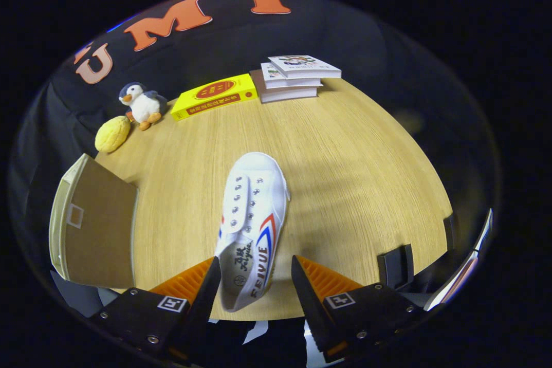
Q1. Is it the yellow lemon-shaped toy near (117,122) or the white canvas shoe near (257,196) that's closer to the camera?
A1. white canvas shoe

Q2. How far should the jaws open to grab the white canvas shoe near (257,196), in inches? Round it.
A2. 3

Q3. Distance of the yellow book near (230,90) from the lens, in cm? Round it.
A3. 40

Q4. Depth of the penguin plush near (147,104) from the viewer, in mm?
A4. 430

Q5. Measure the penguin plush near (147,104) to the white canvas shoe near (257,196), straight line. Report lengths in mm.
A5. 563

